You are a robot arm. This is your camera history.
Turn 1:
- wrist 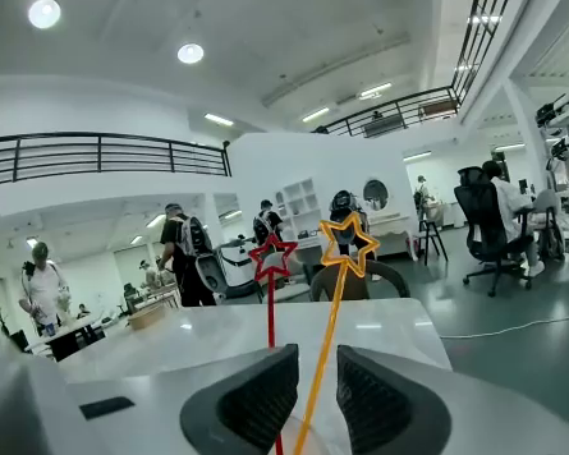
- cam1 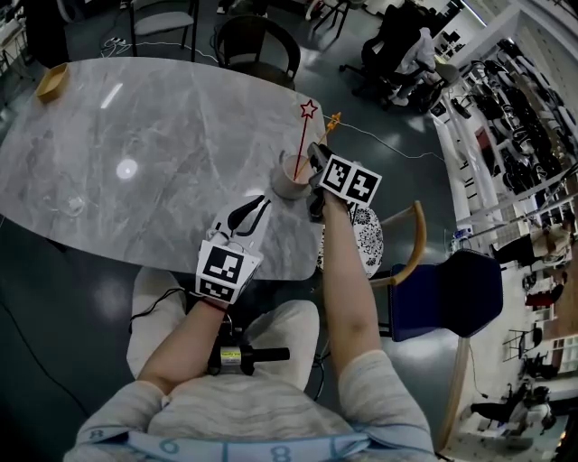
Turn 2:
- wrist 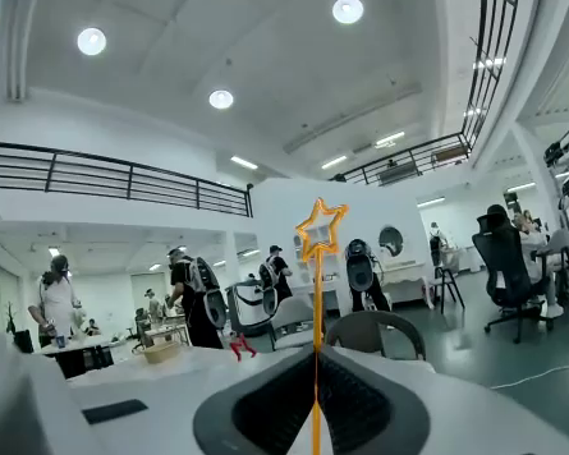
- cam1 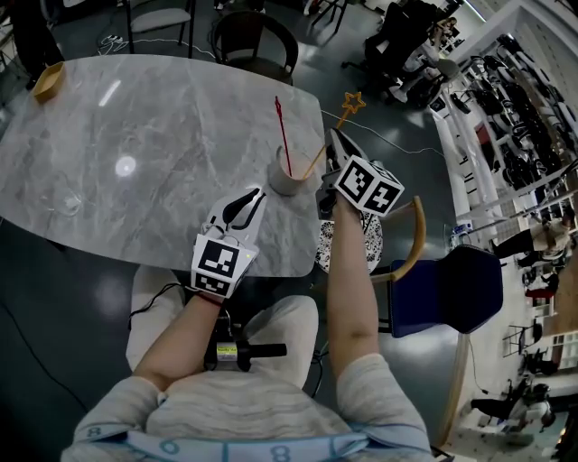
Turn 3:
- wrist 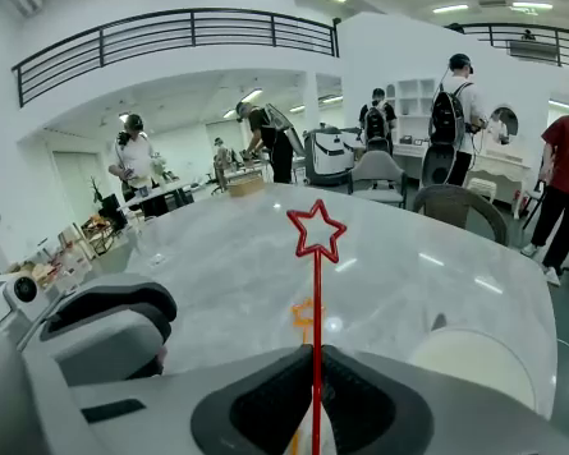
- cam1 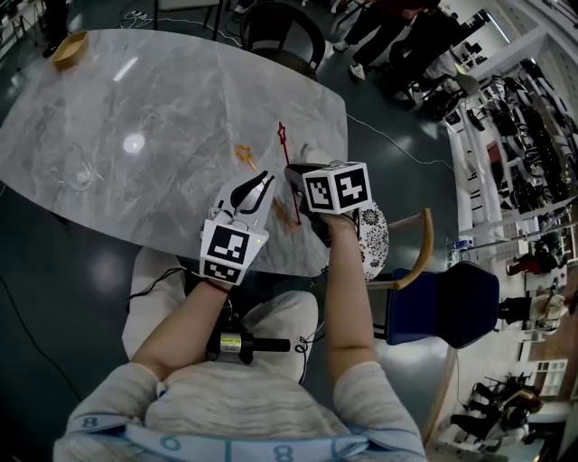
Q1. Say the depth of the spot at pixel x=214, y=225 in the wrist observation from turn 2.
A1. 14.8 ft

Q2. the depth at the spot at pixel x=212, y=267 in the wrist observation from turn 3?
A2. 1.2 ft

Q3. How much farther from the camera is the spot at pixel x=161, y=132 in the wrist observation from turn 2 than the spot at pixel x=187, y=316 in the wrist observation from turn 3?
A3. 14.2 ft

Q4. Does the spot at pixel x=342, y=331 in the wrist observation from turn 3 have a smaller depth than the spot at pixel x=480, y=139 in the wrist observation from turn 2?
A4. yes

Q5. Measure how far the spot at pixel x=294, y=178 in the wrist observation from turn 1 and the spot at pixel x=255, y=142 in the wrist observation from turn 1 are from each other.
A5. 4.8 ft

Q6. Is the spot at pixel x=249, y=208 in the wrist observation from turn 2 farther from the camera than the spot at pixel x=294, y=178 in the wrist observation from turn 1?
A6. yes

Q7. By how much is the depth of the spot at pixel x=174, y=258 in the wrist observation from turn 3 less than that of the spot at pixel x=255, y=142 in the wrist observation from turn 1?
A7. 13.5 ft

